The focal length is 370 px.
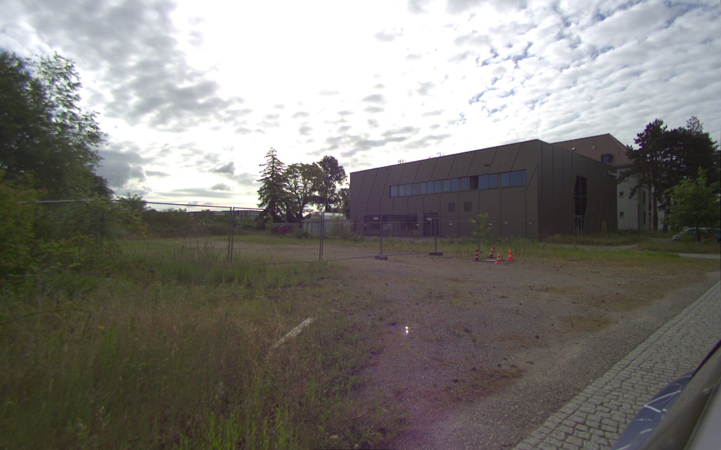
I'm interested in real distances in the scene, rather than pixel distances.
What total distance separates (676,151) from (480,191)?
118 feet

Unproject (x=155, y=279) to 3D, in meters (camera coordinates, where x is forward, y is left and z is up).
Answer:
(7.50, 4.03, -1.15)

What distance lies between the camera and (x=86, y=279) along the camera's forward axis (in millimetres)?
6750

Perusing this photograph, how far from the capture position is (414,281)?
32.0 feet

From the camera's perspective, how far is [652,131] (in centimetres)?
5813

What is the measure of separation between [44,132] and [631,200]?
77687mm

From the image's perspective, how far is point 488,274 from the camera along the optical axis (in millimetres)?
11232

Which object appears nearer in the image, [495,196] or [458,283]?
[458,283]

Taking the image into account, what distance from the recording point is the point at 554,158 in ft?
132

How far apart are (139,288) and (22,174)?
6261mm

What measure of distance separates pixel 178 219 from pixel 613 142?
3160 inches

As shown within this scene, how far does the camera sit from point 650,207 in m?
67.1

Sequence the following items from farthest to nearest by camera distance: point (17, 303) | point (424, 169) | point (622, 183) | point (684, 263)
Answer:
point (622, 183)
point (424, 169)
point (684, 263)
point (17, 303)

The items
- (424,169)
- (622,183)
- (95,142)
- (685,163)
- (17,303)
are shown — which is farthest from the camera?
(622,183)

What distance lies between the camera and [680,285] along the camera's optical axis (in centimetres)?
939

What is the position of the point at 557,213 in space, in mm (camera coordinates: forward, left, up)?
(40013, -21692, 731)

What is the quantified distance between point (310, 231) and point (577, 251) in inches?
1180

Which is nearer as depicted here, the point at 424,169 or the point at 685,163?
the point at 424,169

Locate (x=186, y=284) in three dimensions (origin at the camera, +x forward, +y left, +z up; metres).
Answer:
(8.67, 3.93, -1.43)

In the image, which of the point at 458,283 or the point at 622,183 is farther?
the point at 622,183

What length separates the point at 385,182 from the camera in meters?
54.2

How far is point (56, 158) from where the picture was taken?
35.1 feet

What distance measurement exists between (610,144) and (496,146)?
44.5 m
